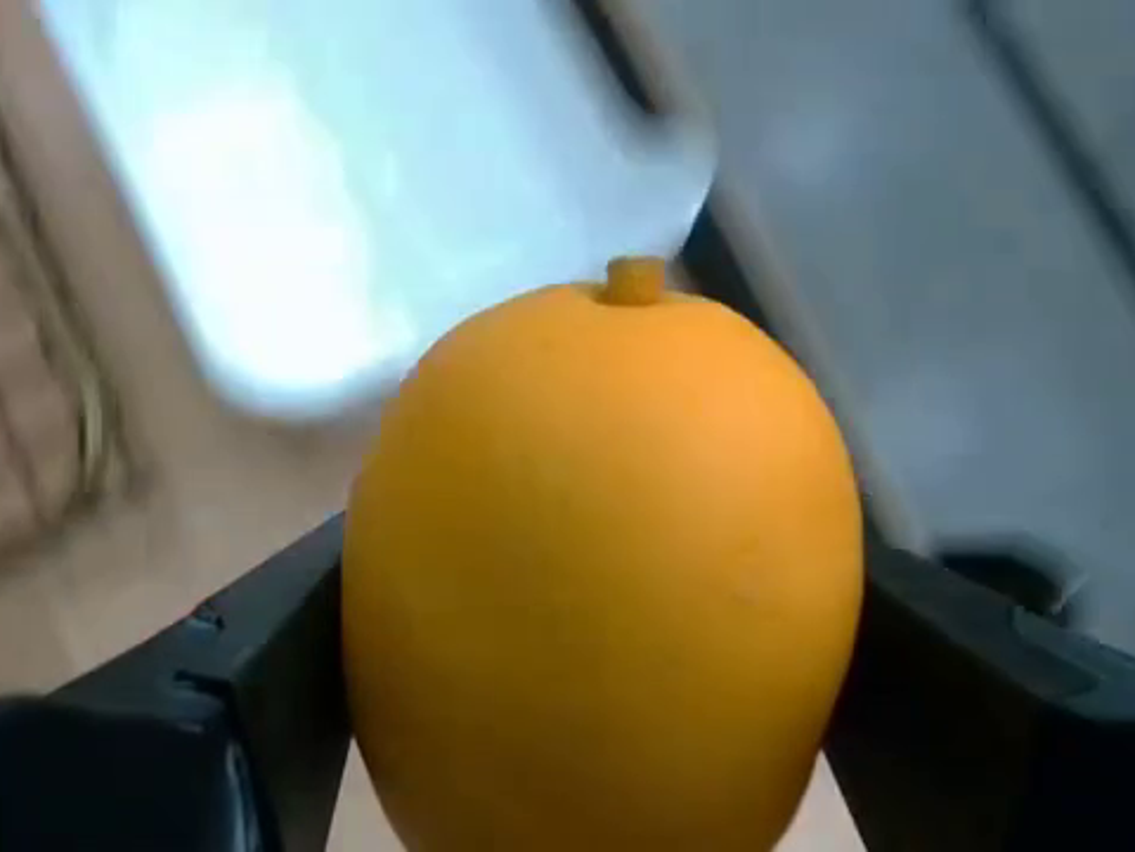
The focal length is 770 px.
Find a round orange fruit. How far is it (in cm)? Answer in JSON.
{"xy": [606, 562], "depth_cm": 6.6}
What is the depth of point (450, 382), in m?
0.077
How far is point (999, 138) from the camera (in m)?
1.349
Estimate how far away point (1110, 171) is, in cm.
136.6
